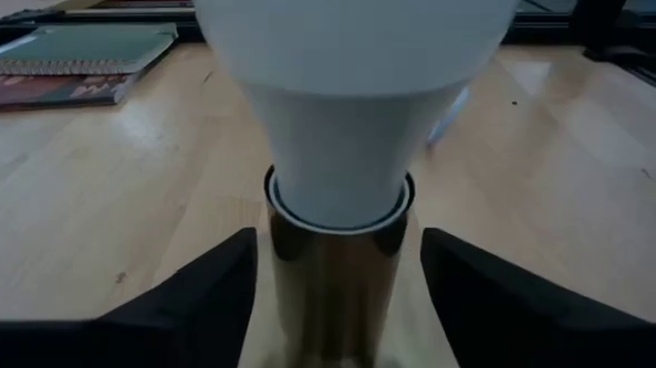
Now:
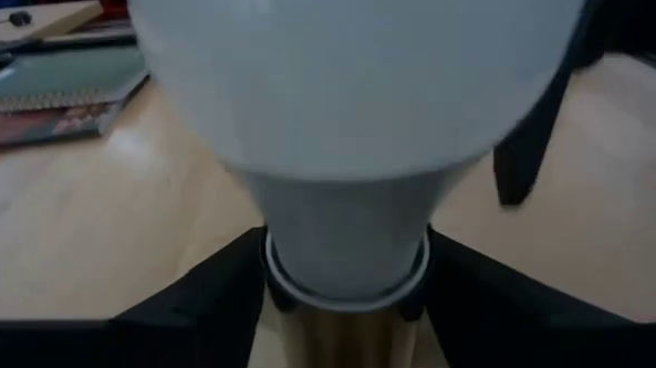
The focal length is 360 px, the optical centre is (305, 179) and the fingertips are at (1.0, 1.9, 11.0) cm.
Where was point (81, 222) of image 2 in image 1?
[91, 179]
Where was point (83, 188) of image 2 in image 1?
[95, 151]
